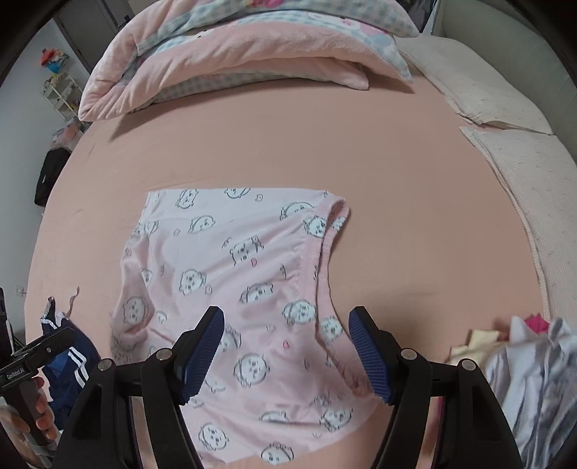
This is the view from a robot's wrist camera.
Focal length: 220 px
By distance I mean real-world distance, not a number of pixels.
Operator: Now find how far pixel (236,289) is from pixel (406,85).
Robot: 56.0 centimetres
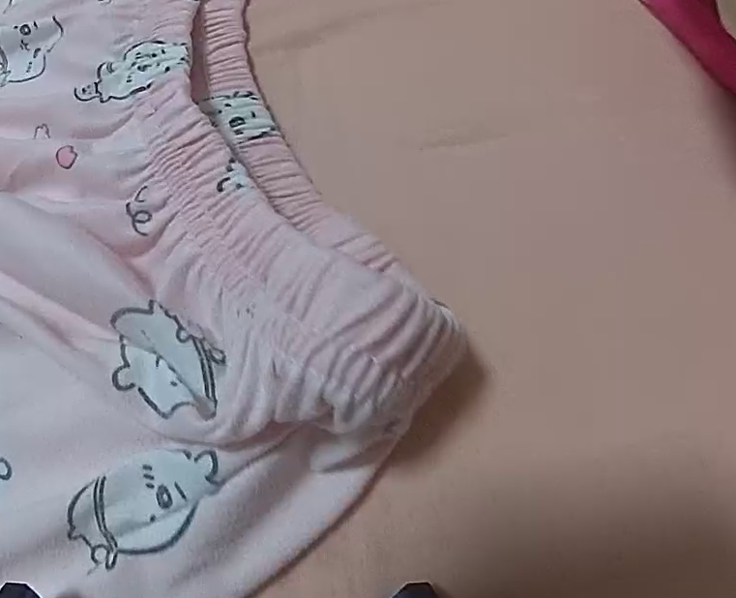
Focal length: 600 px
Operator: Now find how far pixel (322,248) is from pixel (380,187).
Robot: 3.2 centimetres
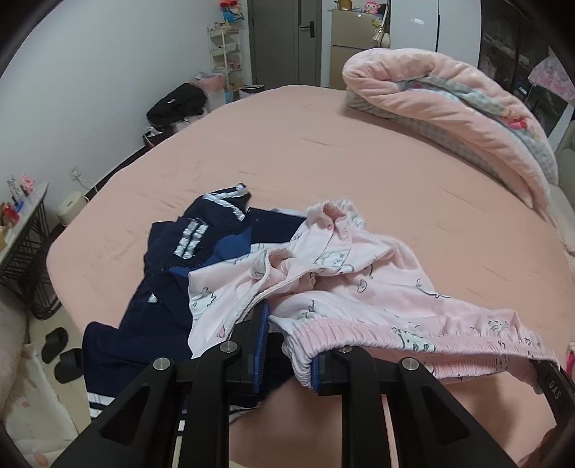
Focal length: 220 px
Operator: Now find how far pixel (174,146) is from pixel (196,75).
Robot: 130.1 centimetres
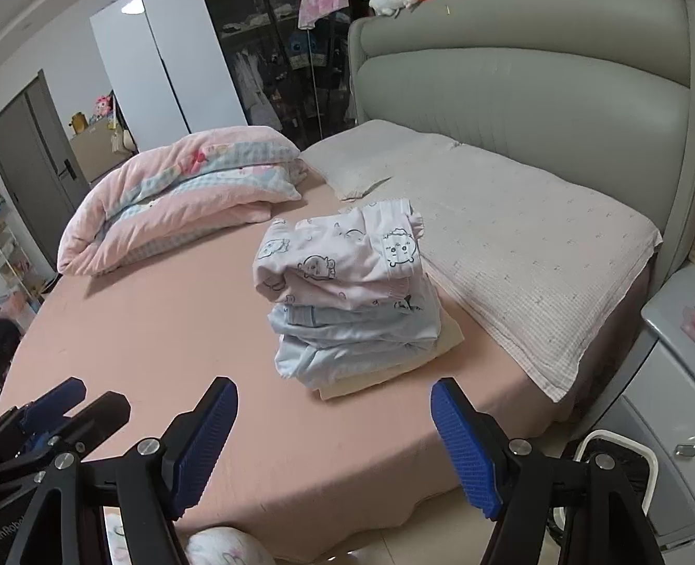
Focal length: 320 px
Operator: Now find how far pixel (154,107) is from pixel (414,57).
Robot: 157.4 centimetres
